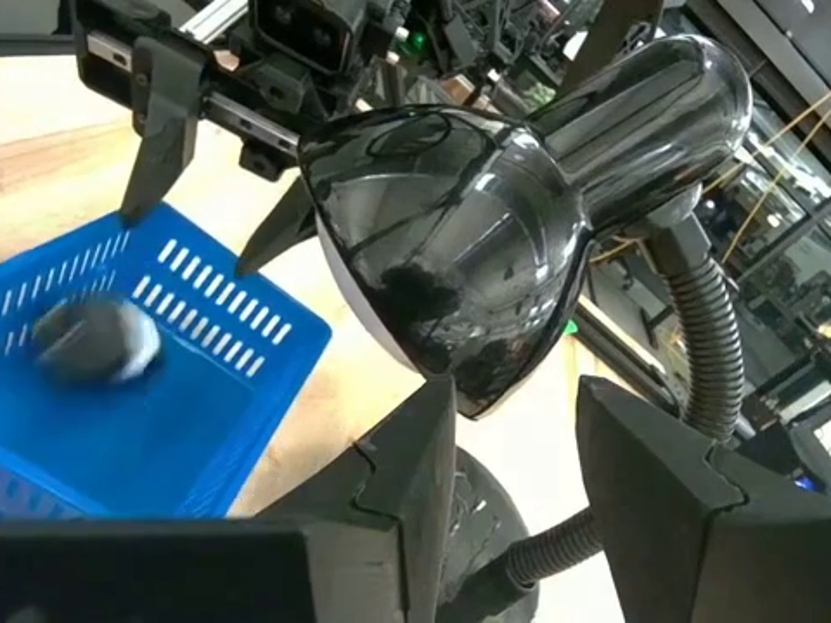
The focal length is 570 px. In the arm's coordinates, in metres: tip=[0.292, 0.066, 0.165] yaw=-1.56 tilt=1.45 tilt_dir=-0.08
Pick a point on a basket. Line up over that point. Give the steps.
Basket: pixel (156, 430)
Where the gripper would land: below the picture
Error right in the picture ≈ -0.060 m
Error up in the picture ≈ 0.111 m
Picture right, in the arm's axes = (cos(yaw), sin(yaw)) = (cos(-1.56), sin(-1.56)) = (0.011, -1.000)
Picture up, in the arm's axes = (-sin(yaw), cos(yaw)) = (1.000, 0.011)
Move = error right * picture right + error up * picture up = -0.060 * (0.011, -1.000) + 0.111 * (1.000, 0.011) = (0.110, 0.061) m
New position = tip + move = (0.292, 0.066) + (0.110, 0.061) = (0.402, 0.127) m
Length of the move = sqrt(0.110^2 + 0.061^2) = 0.126 m
Already lined up (within 0.02 m)? 0.126 >= 0.02, so no
